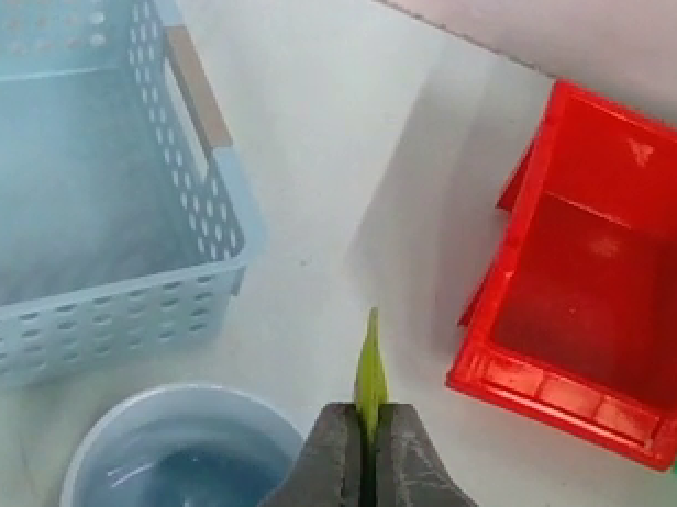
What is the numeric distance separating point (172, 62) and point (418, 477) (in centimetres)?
39.7

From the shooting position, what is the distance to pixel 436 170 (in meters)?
0.579

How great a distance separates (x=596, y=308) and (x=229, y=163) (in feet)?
0.763

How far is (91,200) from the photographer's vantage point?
51.1 centimetres

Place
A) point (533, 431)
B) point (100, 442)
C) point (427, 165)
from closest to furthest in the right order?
point (100, 442) → point (533, 431) → point (427, 165)

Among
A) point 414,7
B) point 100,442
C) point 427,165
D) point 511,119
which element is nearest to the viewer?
point 100,442

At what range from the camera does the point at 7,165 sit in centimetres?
51.2

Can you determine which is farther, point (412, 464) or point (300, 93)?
point (300, 93)

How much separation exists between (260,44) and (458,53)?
0.441 feet

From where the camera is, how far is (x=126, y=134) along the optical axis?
540 mm

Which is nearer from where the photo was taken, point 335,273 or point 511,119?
point 335,273

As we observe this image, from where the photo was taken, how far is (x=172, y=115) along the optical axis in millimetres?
494

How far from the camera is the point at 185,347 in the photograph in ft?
1.555

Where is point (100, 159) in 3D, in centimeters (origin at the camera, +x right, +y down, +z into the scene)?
(-12.9, -5.1, 52.7)

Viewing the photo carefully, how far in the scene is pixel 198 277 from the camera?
15.92 inches

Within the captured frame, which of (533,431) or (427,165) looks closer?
(533,431)

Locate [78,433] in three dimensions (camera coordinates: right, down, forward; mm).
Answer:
(-120, 84, 439)

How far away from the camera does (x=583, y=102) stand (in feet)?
1.703

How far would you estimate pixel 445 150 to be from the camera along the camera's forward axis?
59.1cm

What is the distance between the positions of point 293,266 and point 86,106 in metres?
0.150

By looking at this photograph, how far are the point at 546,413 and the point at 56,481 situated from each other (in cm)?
23.3

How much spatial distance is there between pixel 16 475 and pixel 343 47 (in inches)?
13.42

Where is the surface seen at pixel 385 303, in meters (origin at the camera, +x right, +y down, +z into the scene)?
(0.026, 0.028, 0.515)
